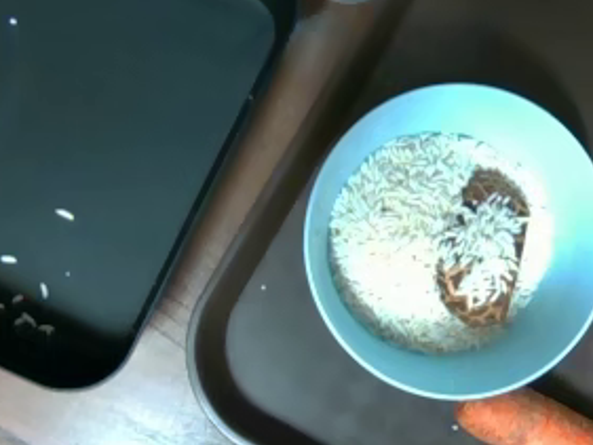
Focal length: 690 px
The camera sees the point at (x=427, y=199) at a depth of 0.29 metres.
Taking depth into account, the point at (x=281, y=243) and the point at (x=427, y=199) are 0.07 metres apart.
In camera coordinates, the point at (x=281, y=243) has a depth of 0.30 metres.
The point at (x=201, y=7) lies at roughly 0.30 metres from the camera.
